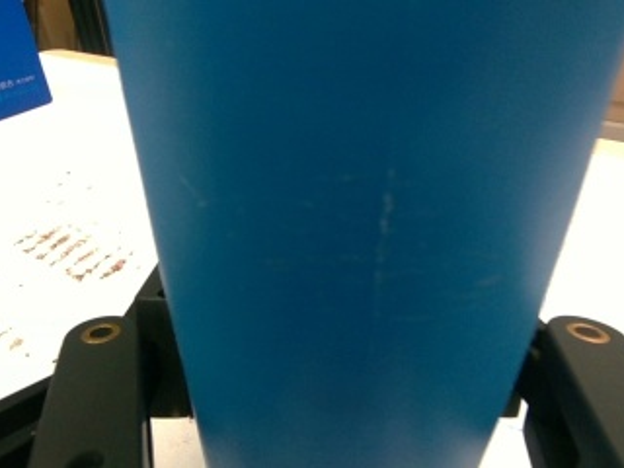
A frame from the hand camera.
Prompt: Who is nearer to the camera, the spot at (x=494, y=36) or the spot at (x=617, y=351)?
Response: The spot at (x=494, y=36).

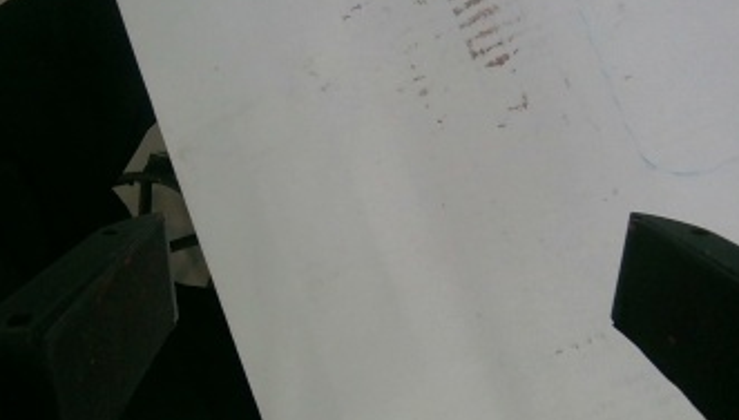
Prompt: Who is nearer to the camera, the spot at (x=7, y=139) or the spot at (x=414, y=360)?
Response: The spot at (x=414, y=360).

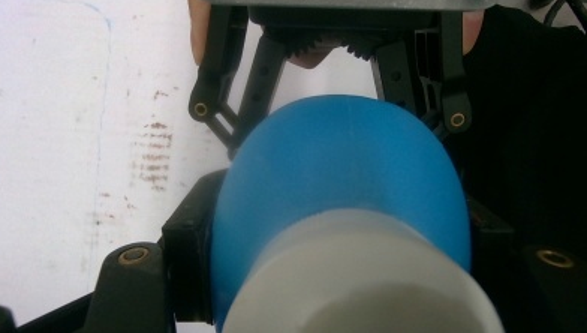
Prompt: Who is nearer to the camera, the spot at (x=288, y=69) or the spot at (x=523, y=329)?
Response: The spot at (x=523, y=329).

